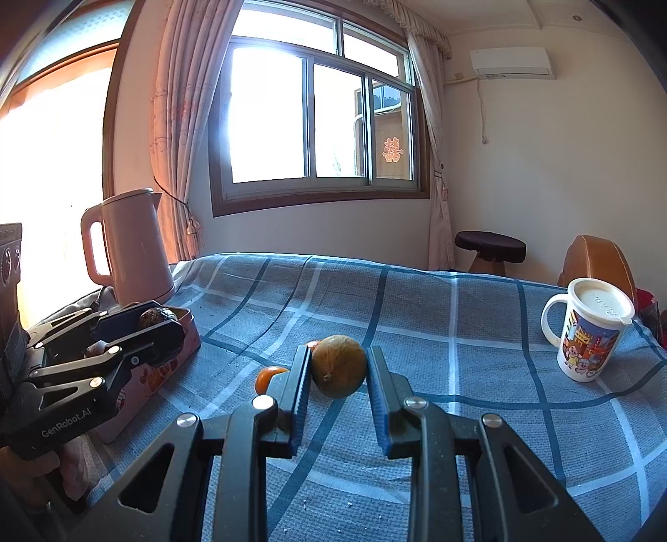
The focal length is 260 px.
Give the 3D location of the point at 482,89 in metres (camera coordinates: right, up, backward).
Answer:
(1.379, 1.858, -1.559)

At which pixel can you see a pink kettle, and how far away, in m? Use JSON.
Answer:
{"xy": [125, 246], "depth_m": 0.358}

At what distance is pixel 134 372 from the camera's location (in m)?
0.186

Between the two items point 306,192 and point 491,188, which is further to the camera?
point 491,188

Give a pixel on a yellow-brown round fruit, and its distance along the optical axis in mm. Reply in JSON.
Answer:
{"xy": [339, 371], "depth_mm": 104}

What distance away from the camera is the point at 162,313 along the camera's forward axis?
0.142m

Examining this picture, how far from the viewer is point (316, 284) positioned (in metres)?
0.393

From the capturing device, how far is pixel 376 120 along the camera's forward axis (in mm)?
1690

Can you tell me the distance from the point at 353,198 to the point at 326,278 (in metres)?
1.370

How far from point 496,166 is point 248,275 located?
7.718 feet

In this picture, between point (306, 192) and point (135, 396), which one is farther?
point (306, 192)

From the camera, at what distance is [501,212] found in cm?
189.5

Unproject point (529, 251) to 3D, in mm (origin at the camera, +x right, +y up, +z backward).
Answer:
(1703, 312, -1770)

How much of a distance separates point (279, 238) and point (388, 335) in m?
1.175

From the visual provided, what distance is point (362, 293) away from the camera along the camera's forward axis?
366mm

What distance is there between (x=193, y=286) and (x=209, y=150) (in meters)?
0.903

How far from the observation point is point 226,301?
40.5 cm

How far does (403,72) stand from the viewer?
172.0 cm

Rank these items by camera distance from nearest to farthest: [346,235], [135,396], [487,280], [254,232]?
[135,396] < [487,280] < [254,232] < [346,235]

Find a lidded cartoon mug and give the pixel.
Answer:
[590, 334]

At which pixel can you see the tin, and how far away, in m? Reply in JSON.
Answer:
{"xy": [190, 334], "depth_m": 0.280}
